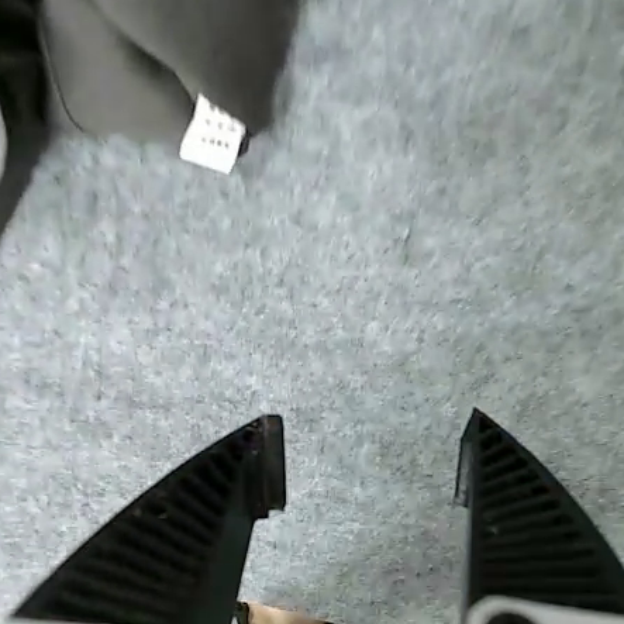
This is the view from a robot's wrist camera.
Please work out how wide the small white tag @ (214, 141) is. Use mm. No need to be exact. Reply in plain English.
Looks like 14 mm.
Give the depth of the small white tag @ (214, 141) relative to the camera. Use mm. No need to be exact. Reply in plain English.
151 mm from the camera.
